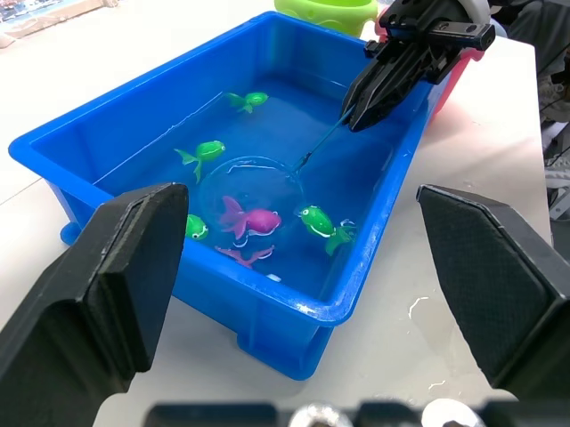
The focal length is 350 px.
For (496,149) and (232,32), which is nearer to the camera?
(232,32)

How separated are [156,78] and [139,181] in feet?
0.252

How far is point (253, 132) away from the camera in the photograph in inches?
12.99

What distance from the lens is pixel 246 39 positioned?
0.339 metres

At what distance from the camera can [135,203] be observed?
0.072 meters

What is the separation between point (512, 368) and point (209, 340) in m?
0.176

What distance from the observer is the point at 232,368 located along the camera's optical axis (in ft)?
0.656

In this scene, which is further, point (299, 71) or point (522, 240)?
point (299, 71)

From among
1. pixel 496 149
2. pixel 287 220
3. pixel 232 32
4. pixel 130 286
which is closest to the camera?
pixel 130 286

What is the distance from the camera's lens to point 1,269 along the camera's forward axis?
22.9 centimetres

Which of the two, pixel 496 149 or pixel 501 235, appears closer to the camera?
pixel 501 235

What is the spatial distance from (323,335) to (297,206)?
0.324 feet

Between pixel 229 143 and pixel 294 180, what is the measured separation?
7.1cm

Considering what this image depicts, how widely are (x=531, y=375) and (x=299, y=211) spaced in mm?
205

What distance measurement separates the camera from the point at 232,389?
193mm

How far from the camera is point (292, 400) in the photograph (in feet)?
0.629

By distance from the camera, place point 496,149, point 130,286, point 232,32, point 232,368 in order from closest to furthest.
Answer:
point 130,286, point 232,368, point 232,32, point 496,149

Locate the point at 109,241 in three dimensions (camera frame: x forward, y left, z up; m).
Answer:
(0.062, 0.031, -0.006)

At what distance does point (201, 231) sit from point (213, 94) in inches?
6.00

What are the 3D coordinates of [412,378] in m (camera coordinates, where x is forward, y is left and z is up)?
(0.208, -0.077, -0.101)

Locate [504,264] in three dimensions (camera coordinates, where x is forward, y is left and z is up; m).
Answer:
(0.065, -0.041, -0.010)

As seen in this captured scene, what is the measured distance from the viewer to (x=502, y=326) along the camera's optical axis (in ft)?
0.215

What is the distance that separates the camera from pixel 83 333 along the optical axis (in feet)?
0.190
